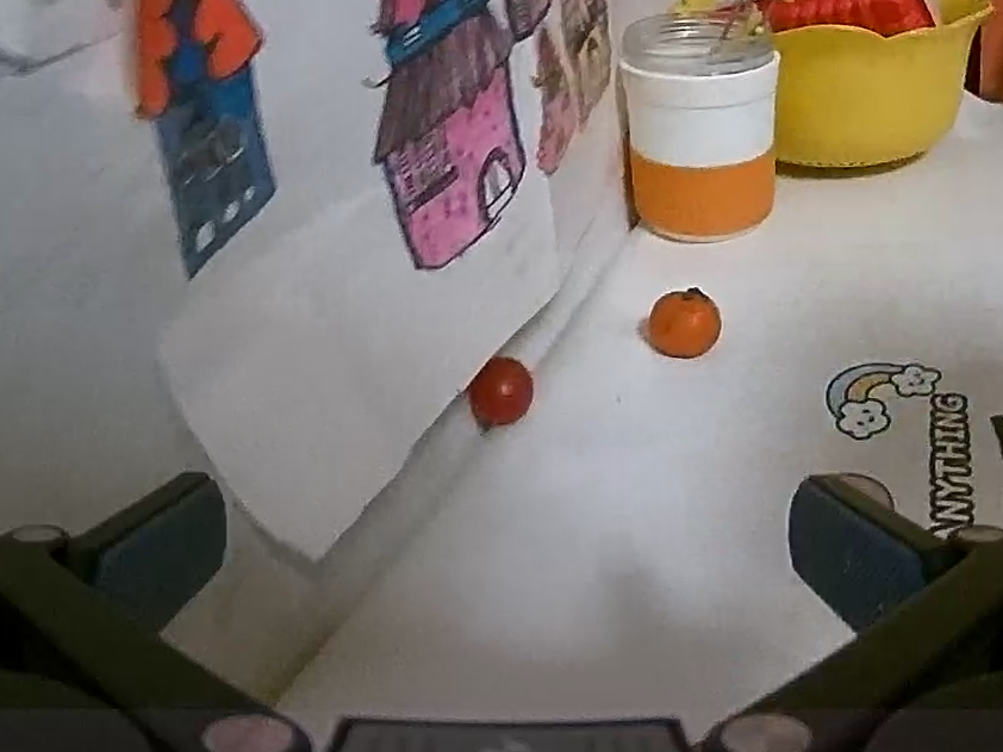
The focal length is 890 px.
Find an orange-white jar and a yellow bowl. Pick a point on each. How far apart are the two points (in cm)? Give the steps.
Orange-white jar: at (701, 94), depth ~ 41.4 cm
Yellow bowl: at (859, 99), depth ~ 46.1 cm
Gap in the image plane ~ 10.4 cm
Depth gap = 46.1 - 41.4 = 4.7 cm
Total distance = sqrt(gap in the image plane**2 + depth gap**2) = sqrt(10.4**2 + 4.7**2) = 11.4 cm
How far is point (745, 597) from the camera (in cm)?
23.7
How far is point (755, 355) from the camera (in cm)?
35.4
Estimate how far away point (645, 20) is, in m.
0.46
